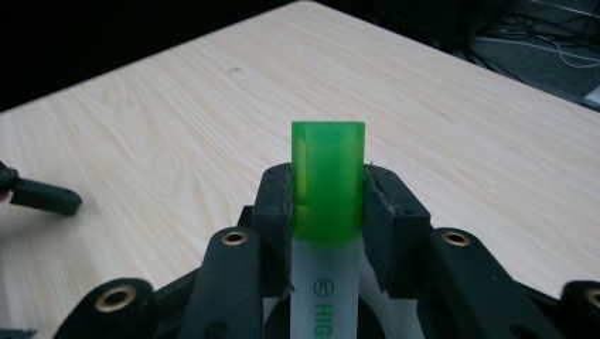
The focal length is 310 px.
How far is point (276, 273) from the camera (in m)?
0.075
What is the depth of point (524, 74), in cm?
146.2
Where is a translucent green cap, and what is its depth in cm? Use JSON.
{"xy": [327, 143], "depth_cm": 9.3}
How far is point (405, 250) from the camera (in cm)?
7.4
